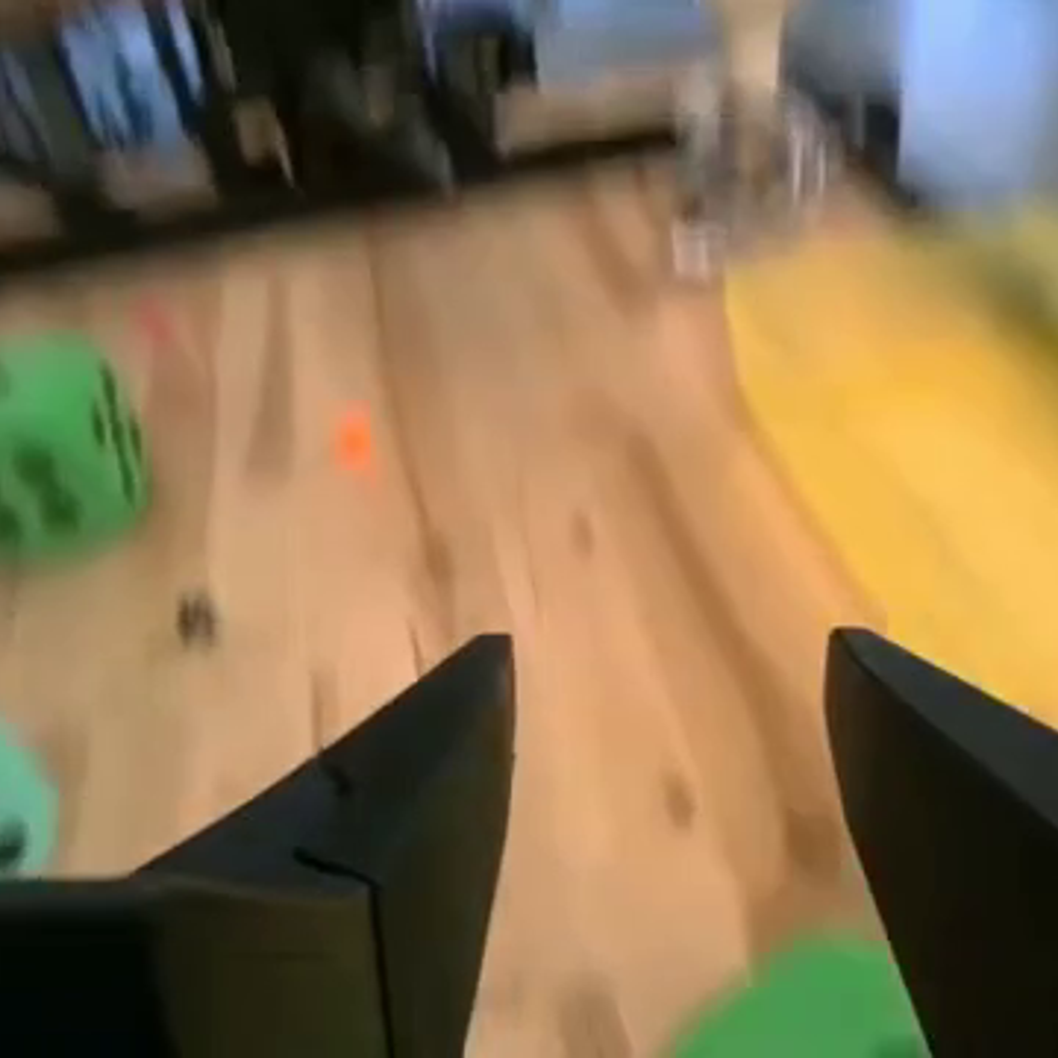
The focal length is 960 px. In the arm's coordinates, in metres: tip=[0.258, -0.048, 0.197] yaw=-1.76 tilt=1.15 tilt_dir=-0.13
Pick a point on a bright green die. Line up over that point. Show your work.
Bright green die: pixel (27, 459)
Where the gripper would land: below the picture
Error right in the picture ≈ -0.288 m
Error up in the picture ≈ 0.253 m
Picture right, in the arm's axes = (cos(yaw), sin(yaw)) = (cos(-1.76), sin(-1.76)) = (-0.188, -0.982)
Picture up, in the arm's axes = (-sin(yaw), cos(yaw)) = (0.982, -0.188)
Move = error right × picture right + error up × picture up = -0.288 × (-0.188, -0.982) + 0.253 × (0.982, -0.188) = (0.303, 0.235) m
Goal = tip + move = (0.258, -0.048) + (0.303, 0.235) = (0.561, 0.187) m
Distance to move = √(0.303² + 0.235²) = 0.383 m
Lined up already (within 0.02 m)? 0.383 ≥ 0.02, so no
